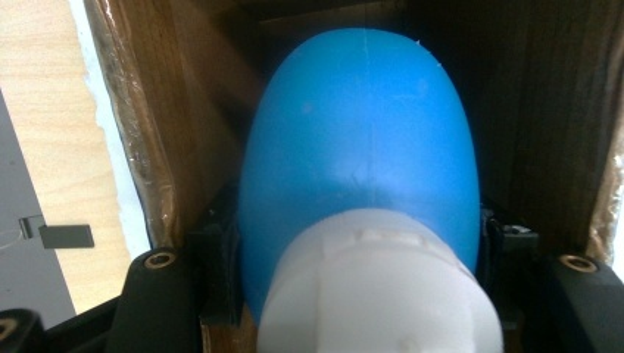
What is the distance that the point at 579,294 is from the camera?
5.8cm

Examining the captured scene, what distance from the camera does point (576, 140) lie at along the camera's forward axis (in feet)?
0.23

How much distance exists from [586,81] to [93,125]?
290 millimetres

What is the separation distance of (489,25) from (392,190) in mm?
74

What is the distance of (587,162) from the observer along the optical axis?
0.220 ft

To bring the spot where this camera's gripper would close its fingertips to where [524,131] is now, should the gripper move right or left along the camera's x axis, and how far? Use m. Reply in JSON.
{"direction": "right", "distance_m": 0.050}

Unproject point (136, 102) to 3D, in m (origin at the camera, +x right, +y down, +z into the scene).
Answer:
(-0.035, -0.015, 0.064)

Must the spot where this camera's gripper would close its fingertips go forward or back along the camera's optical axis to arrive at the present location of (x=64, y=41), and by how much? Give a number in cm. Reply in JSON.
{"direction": "forward", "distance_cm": 11.6}

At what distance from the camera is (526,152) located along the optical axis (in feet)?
0.29

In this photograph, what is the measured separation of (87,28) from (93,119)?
0.07 metres

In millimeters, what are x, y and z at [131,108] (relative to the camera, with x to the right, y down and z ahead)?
(-36, -14, 64)

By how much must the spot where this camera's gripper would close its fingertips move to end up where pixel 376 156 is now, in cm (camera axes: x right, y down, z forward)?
(0.5, -1.2, -4.1)

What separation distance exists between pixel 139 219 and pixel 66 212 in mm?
71

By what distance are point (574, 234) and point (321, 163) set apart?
5.2 centimetres

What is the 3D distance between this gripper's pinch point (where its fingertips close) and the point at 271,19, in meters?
0.14

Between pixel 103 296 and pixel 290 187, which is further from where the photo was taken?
pixel 103 296

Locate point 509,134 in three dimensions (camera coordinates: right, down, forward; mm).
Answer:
(60, -13, 96)

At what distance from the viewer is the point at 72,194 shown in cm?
26.4

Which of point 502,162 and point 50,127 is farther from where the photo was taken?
point 50,127

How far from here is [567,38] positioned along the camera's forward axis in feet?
0.23

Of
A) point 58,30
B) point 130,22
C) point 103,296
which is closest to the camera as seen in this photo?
point 130,22

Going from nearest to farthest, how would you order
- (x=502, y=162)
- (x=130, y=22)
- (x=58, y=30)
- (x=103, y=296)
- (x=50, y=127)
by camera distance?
1. (x=130, y=22)
2. (x=502, y=162)
3. (x=58, y=30)
4. (x=50, y=127)
5. (x=103, y=296)

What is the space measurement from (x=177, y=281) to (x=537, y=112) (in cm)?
9.5

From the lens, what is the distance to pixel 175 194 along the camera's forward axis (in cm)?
6.3

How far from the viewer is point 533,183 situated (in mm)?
84

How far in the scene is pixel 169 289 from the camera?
0.06 metres

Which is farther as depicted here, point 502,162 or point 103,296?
point 103,296
